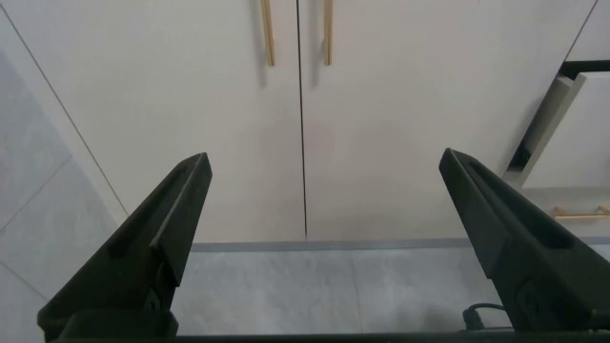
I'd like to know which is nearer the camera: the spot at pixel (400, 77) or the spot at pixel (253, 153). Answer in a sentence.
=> Of the spot at pixel (400, 77) and the spot at pixel (253, 153), the shallower in depth is the spot at pixel (400, 77).
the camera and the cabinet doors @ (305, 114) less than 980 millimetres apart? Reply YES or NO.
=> YES
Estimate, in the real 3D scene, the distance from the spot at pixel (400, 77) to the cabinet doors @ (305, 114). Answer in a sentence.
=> In the real scene, the spot at pixel (400, 77) and the cabinet doors @ (305, 114) are separated by 141 millimetres, point to point.
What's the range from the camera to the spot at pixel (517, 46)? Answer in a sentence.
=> The depth of the spot at pixel (517, 46) is 400 millimetres.
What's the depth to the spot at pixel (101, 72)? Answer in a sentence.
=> The range from the camera to the spot at pixel (101, 72) is 418 millimetres.
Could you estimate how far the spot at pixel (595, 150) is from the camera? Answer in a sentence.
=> From the lens, the spot at pixel (595, 150) is about 516 millimetres away.
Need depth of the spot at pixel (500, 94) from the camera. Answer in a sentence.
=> The distance between the lens and the spot at pixel (500, 94) is 445 millimetres.
